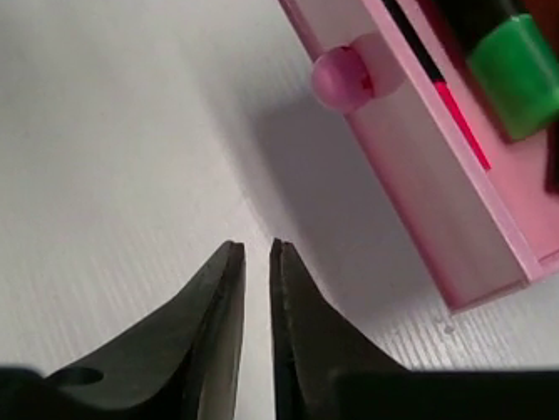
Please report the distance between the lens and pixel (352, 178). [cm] 30.4 cm.
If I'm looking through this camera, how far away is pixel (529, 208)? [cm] 21.1 cm.
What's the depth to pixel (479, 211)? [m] 0.143 m.
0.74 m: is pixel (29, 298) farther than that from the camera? No.
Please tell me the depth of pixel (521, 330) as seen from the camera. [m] 0.285 m.
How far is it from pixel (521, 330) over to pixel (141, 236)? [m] 0.173 m.
